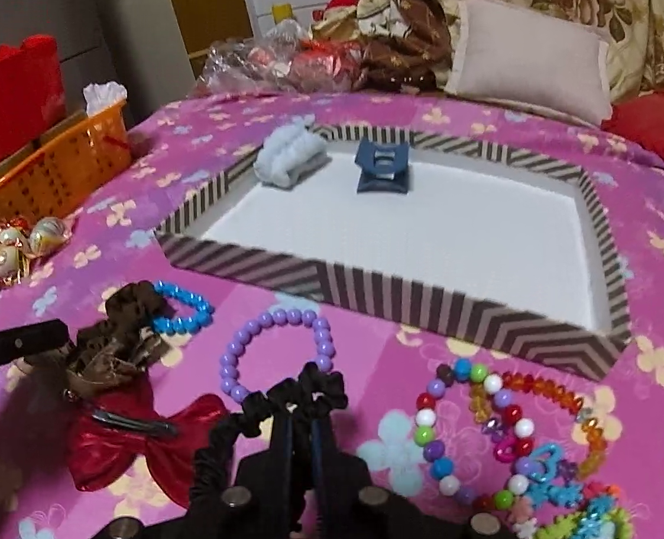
pixel [182, 68] vs pixel [349, 415], which is further away
Answer: pixel [182, 68]
Is pixel [197, 389] in front of pixel [311, 296], as seen from the camera?
Answer: Yes.
Guess how far pixel [573, 358] is from the lens. In metres, please. Digits only.
Answer: 0.161
Work out how far pixel [203, 261] is from the camera's viewpoint. In metres, please. Digits only.
Answer: 0.256
What's the depth to pixel [385, 421]? In metres, please. Digits only.
Answer: 0.164
Pixel [182, 68] from pixel [573, 358], distance? In metres, please. Digits only.
Answer: 1.651
